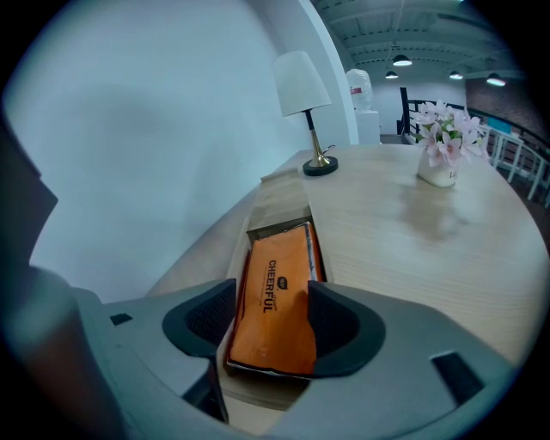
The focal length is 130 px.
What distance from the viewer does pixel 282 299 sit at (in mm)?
103

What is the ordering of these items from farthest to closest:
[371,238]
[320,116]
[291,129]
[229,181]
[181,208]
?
[320,116], [291,129], [229,181], [181,208], [371,238]

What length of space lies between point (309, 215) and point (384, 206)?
0.194 m

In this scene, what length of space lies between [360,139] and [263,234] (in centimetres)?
164.1

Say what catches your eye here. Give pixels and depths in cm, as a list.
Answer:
- orange tissue pack (279, 276): 12.0 cm

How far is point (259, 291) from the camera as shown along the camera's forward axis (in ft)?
0.378

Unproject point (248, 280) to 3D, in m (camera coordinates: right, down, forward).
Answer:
(-0.027, 0.072, 0.139)

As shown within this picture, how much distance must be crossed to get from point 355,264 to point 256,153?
0.533m

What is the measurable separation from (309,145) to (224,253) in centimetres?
89.6

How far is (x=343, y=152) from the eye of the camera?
49.6 cm

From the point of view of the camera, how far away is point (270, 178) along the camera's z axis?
1.153 feet

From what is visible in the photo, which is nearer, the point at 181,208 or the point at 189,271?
the point at 189,271

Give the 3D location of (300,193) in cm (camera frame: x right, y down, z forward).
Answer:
(5.1, -4.3, 23.0)

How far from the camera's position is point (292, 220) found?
7.15 inches

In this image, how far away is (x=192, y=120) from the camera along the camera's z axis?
31.4 centimetres

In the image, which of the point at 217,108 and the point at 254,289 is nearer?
the point at 254,289

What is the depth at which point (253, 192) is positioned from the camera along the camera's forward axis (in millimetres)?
516

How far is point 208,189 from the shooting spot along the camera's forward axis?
407mm
